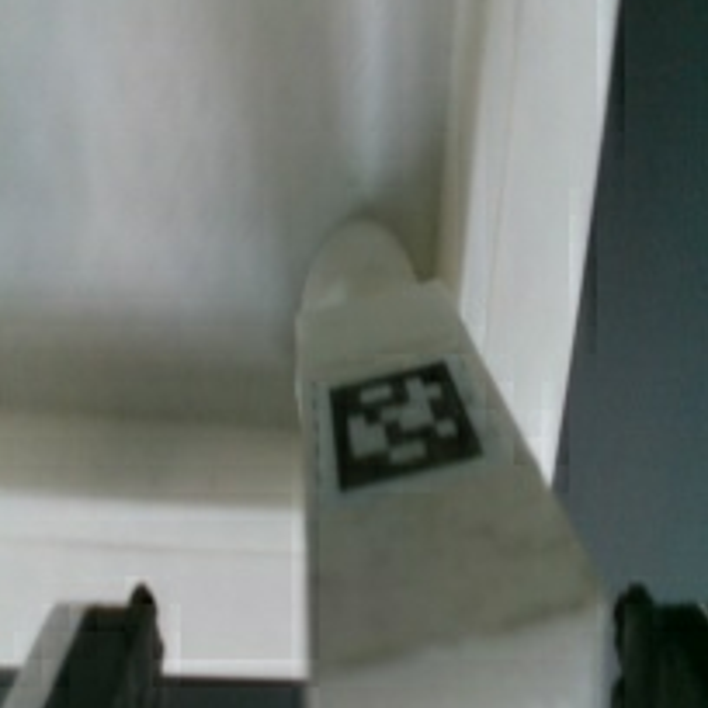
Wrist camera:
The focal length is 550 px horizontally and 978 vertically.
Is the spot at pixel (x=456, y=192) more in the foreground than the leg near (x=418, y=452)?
Nope
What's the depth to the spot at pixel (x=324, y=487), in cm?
Approximately 8.1 cm
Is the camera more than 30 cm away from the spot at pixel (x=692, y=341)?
Nope
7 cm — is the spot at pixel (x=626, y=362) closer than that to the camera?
Nope
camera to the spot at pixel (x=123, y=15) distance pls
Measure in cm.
Approximately 13.1 cm
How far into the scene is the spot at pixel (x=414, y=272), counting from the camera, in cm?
Approximately 15.0 cm
